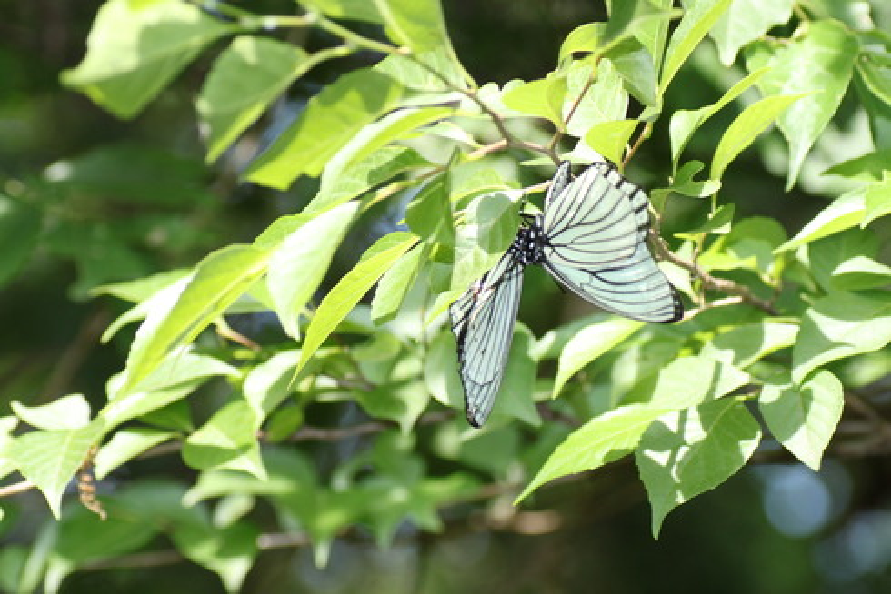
> What's the camera's distance to the thin twig at x=710, y=278?
A. 18 centimeters B. 38 centimeters
B. 38 centimeters
> What is the distance between the camera and the broad green leaf at x=815, y=79?
A. 20 centimeters B. 40 centimeters C. 10 centimeters D. 81 centimeters
B. 40 centimeters
> Quick check: how far is the broad green leaf at x=815, y=79 from the thin twig at x=710, y=278?
A. 6 centimeters B. 9 centimeters
A. 6 centimeters
> Work out how far pixel x=495, y=316 is from the camera's viewpoint.
A. 38 centimeters B. 79 centimeters
A. 38 centimeters
